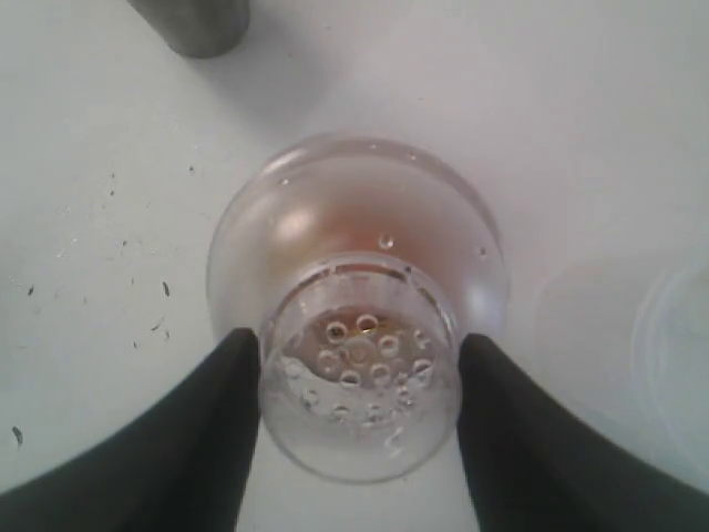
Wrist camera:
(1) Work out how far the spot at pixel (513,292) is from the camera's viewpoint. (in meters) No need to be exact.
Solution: 0.34
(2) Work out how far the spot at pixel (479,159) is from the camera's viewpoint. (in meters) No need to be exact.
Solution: 0.35
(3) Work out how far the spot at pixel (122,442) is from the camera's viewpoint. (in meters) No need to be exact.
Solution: 0.08
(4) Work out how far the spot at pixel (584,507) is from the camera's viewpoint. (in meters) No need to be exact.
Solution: 0.06
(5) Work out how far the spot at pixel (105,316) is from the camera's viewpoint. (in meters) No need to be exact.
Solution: 0.33
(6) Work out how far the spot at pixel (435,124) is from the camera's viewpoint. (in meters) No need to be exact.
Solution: 0.35
